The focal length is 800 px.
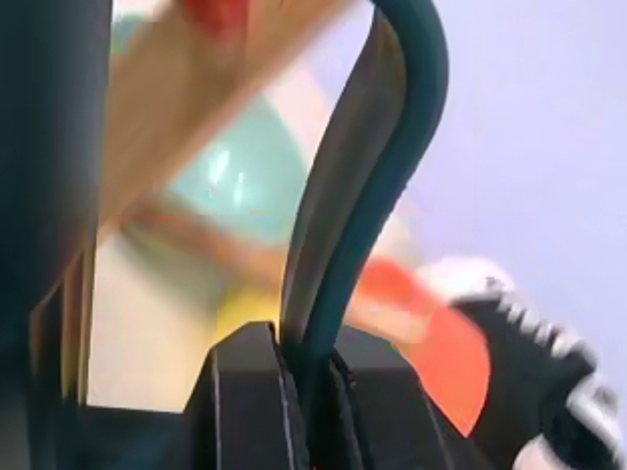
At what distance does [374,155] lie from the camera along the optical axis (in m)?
0.07

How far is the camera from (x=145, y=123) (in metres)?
0.16

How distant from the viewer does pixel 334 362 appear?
0.08 meters

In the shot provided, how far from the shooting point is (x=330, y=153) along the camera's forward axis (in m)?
0.08

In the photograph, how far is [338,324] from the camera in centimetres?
8.0

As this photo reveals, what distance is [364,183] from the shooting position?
7.1 cm
